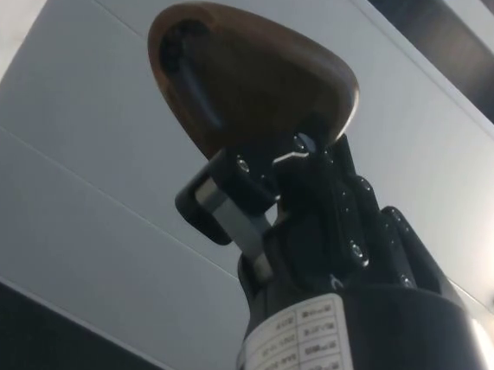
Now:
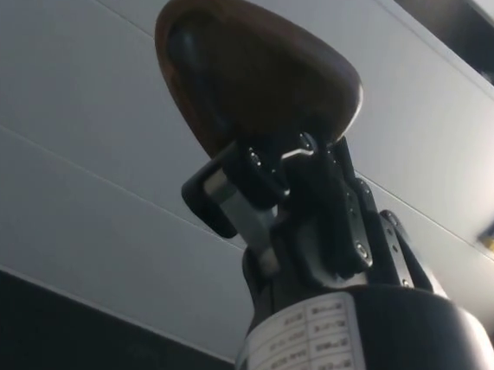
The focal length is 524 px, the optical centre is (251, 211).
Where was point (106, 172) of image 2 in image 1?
[131, 202]
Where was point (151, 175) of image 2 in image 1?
[174, 209]
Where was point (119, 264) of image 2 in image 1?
[132, 293]
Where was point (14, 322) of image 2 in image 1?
[22, 344]
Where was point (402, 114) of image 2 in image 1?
[428, 172]
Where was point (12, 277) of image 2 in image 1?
[25, 298]
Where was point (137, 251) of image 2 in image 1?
[152, 282]
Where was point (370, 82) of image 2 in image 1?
[399, 138]
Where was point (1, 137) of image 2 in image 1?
[33, 159]
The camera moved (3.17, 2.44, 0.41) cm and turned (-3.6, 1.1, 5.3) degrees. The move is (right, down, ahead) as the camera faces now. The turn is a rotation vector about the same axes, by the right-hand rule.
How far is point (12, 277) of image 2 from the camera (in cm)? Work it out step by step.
In image 1: (25, 298)
Lens distortion: small
Without the rotation = (25, 298) rotated by (3.6, -1.1, -5.3) degrees = (23, 286)
Disparity in x = 23 - 12 = 11 px
Pixels from centre = 23 - 251 = -228 px
Depth = (focal length * move right - pixels from centre * move ahead) / disparity = (524 * 3.17 - (-228) * 0.41) / 11 = (1661.08 - (-93.48)) / 11 = 1754.56 / 11 = 159.5 cm
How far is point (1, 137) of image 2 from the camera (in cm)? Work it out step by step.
In image 1: (33, 159)
Lens distortion: small
Without the rotation = (33, 159) rotated by (3.6, -1.1, -5.3) degrees = (14, 146)
Disparity in x = 14 - 1 = 13 px
Pixels from centre = 14 - 251 = -237 px
Depth = (focal length * move right - pixels from centre * move ahead) / disparity = (524 * 3.17 - (-237) * 0.41) / 13 = (1661.08 - (-97.17)) / 13 = 1758.25 / 13 = 135.2 cm
